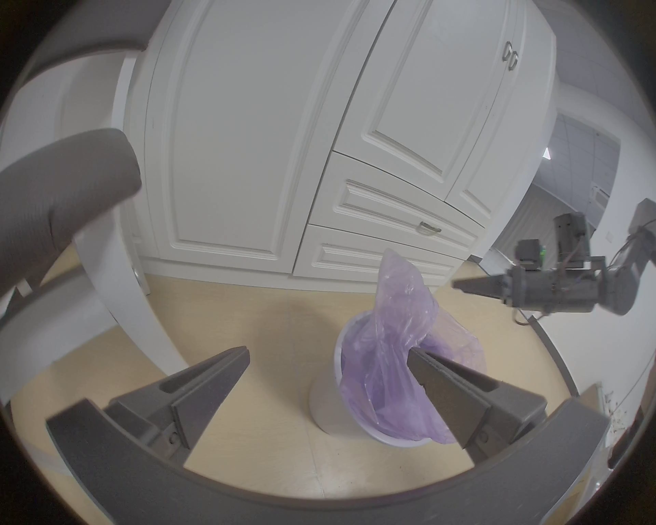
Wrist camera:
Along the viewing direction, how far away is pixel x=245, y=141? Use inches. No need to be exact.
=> 11 in.
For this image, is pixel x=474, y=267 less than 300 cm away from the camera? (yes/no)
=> Yes.
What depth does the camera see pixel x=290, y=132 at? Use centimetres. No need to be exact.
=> 30 cm.
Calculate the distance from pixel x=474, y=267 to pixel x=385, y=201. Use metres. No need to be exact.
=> 2.04 m.
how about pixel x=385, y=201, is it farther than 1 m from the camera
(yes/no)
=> No.
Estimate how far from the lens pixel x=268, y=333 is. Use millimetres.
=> 455 mm.
